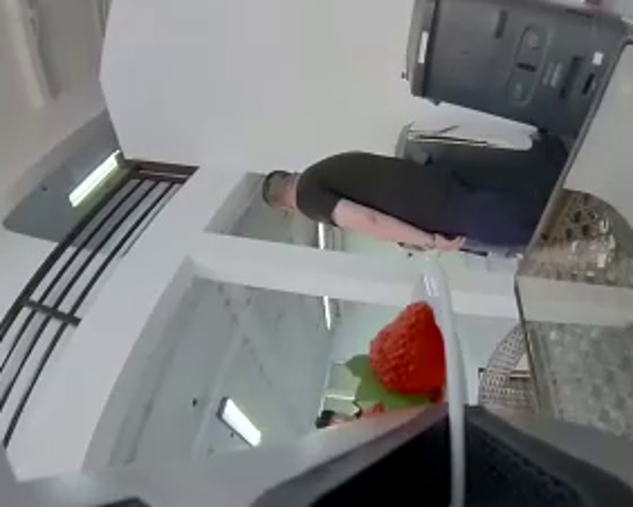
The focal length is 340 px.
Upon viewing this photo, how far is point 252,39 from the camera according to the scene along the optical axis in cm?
200.6

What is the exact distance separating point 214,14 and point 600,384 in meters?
2.55

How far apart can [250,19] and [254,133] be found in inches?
30.86

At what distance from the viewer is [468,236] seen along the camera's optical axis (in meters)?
1.16

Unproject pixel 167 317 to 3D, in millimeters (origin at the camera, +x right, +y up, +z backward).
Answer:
(-888, -368, -2111)

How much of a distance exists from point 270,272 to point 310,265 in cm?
24.7

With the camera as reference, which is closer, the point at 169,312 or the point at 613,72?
the point at 613,72

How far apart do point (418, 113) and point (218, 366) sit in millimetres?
2688

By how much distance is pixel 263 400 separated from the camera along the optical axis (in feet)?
13.67

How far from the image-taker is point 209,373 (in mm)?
3051

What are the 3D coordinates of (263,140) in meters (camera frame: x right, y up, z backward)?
(-0.405, 0.799, -2.506)

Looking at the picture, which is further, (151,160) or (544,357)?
(151,160)

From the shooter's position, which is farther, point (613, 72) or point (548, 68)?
point (548, 68)

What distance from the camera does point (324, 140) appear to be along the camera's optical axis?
2.33 meters

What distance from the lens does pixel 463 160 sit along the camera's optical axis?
60.76 inches

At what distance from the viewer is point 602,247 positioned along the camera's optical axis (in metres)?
0.38

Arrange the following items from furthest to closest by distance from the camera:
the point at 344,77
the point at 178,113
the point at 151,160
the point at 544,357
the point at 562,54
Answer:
the point at 151,160
the point at 178,113
the point at 344,77
the point at 562,54
the point at 544,357

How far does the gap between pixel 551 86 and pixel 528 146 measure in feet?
1.82

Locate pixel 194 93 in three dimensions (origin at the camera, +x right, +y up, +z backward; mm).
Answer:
(-921, 1092, -2410)

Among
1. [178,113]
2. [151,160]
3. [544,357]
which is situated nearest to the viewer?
[544,357]

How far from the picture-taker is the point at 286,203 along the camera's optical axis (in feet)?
4.79

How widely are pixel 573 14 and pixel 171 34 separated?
2387mm

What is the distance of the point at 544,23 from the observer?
0.92 m
